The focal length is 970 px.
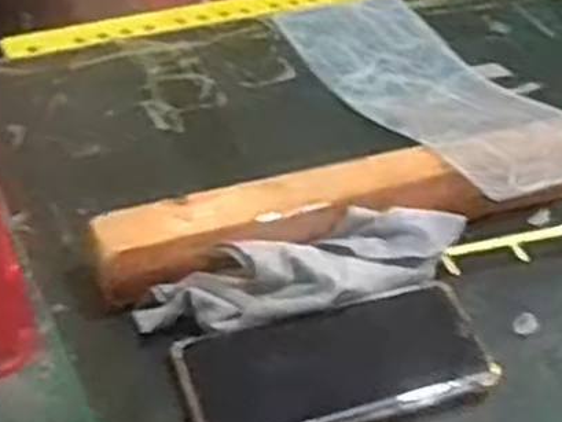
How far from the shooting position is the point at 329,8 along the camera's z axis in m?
0.804

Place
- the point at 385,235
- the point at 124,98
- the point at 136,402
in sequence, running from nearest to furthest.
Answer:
1. the point at 136,402
2. the point at 385,235
3. the point at 124,98

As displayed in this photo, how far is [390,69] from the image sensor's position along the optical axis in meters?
0.731

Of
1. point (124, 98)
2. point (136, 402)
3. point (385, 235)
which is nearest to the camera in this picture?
point (136, 402)

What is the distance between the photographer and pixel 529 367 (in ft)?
1.770

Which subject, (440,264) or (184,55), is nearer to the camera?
(440,264)

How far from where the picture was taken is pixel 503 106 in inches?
26.94

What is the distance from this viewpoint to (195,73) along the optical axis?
0.707 meters

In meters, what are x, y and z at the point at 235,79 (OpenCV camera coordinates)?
(-0.032, -0.095, 0.711)

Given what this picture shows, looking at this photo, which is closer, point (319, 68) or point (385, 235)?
point (385, 235)

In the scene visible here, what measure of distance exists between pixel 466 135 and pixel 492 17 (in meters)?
0.212

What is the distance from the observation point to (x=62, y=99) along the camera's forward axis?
0.672 meters

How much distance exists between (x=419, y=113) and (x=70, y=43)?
0.275 m

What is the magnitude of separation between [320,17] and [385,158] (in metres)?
0.230

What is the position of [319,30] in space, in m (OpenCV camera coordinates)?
(0.031, -0.141, 0.772)

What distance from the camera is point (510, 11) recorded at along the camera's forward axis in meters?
0.814

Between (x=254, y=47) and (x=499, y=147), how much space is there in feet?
0.719

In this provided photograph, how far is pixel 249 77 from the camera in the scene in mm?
713

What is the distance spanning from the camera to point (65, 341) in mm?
533

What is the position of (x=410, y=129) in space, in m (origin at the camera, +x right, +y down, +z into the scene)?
(0.086, -0.053, 0.645)

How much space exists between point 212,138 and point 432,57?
7.67 inches

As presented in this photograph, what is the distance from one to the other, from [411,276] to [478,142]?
118 mm

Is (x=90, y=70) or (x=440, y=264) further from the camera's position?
(x=90, y=70)
